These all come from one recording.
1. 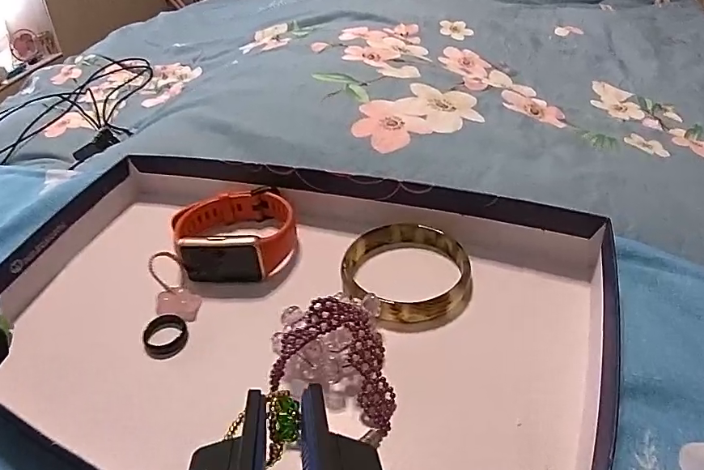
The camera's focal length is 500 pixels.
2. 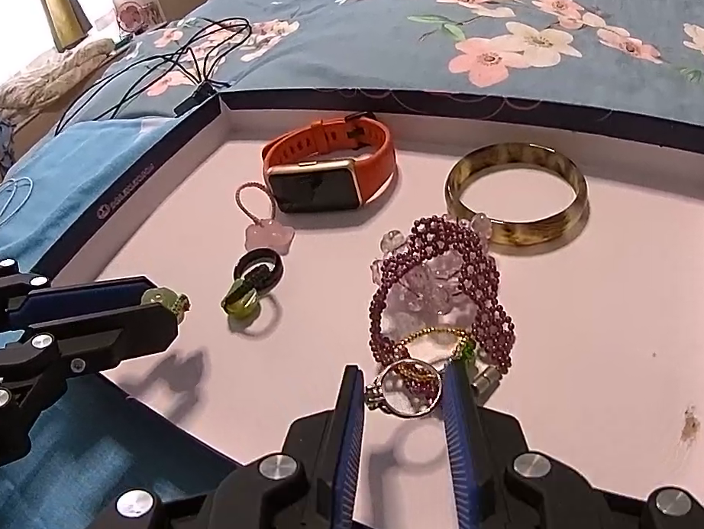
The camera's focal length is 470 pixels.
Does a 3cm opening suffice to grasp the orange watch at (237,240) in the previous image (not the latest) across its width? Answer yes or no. No.
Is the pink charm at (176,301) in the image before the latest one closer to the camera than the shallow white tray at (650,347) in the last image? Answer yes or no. No.
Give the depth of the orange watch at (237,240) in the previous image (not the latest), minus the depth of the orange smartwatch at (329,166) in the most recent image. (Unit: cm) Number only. 3.7
